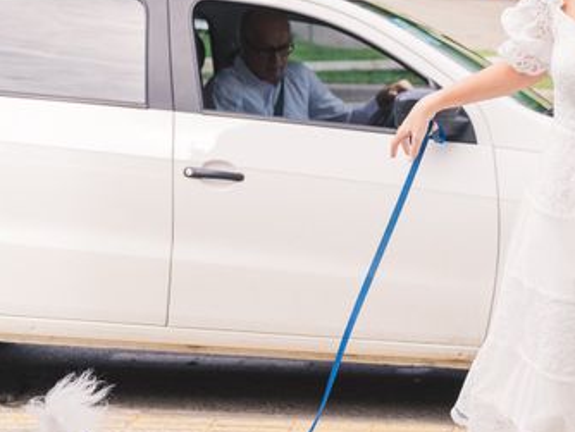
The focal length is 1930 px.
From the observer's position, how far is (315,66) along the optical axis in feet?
25.3

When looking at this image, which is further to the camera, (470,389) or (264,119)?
(264,119)

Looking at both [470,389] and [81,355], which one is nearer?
[470,389]

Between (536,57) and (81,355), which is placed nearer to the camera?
(536,57)

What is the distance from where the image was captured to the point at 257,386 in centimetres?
793

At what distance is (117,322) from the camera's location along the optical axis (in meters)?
7.13

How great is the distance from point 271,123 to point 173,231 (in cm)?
54

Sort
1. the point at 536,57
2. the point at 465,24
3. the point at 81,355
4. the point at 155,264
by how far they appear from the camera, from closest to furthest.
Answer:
the point at 536,57, the point at 155,264, the point at 81,355, the point at 465,24

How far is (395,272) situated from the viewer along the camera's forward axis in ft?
23.0

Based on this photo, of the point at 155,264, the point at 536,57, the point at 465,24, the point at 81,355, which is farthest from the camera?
the point at 465,24

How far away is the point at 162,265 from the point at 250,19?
1088mm

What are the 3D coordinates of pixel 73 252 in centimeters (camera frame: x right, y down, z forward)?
(-78, 13, 709)

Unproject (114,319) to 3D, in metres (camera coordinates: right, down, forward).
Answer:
(-0.64, 0.38, 7.12)

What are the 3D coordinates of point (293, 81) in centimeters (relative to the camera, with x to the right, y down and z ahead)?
(2, -52, 746)

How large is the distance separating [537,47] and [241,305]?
2.38 metres

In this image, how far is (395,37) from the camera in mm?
7305

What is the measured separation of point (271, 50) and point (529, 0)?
2.58m

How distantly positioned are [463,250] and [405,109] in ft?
1.82

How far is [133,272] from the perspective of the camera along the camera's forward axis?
708 centimetres

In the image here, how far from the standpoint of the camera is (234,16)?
24.7 feet

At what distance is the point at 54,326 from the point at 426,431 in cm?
144

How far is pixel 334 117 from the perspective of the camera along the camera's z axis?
24.4ft

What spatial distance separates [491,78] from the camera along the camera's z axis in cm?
511
